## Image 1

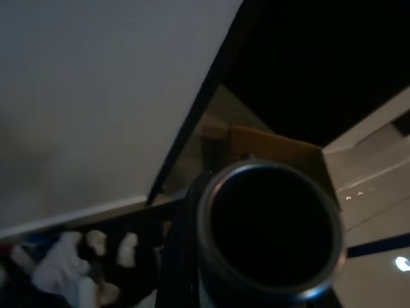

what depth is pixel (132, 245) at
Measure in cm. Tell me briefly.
67.8 cm from the camera.

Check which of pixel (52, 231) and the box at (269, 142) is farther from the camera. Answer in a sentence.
That would be the box at (269, 142).

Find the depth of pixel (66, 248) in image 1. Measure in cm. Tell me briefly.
About 56.2 cm from the camera.

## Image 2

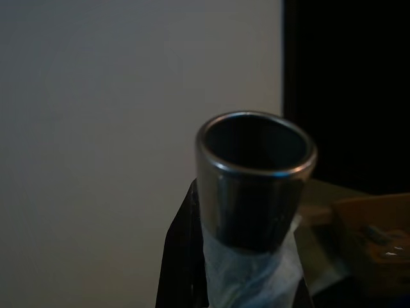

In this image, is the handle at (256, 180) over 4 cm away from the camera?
yes

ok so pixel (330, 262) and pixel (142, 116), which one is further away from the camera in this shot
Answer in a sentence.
Pixel (330, 262) sits farther back.

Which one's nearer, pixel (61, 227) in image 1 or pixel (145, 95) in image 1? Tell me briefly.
Pixel (145, 95) in image 1.

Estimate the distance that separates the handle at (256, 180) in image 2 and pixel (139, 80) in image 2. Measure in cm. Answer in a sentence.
I get 36.6 cm.

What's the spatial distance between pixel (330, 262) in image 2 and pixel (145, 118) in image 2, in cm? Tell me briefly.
Just about 85.2 cm.

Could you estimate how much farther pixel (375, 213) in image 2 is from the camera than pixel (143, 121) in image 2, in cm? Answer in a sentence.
It's 51.7 cm deeper.

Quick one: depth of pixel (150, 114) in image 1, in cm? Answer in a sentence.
It's roughly 38.8 cm from the lens.

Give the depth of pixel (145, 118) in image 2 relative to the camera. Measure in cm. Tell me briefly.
41.0 cm or so.

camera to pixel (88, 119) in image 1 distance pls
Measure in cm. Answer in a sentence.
I'd say 33.9 cm.

